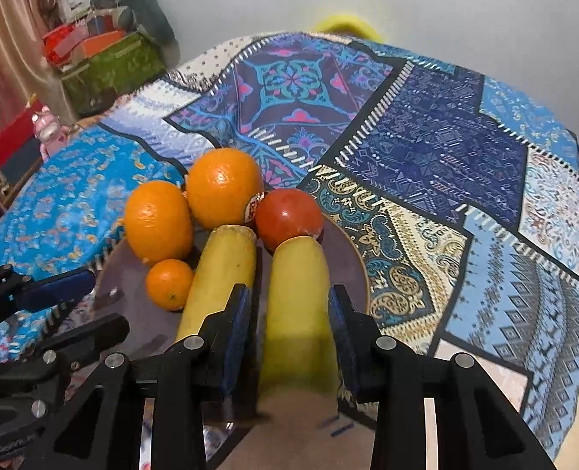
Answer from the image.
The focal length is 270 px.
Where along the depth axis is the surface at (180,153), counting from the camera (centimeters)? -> Maybe 23.5 centimeters.
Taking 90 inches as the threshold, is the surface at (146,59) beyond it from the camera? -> no
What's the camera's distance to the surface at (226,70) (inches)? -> 12.1 inches or so.
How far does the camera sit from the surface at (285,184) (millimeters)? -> The camera is 243 millimeters from the surface at (285,184).
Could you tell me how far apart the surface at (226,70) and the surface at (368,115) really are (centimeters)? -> Somewhere around 19.9 centimeters.
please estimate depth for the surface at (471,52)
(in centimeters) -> Looks like 68.9 centimeters.
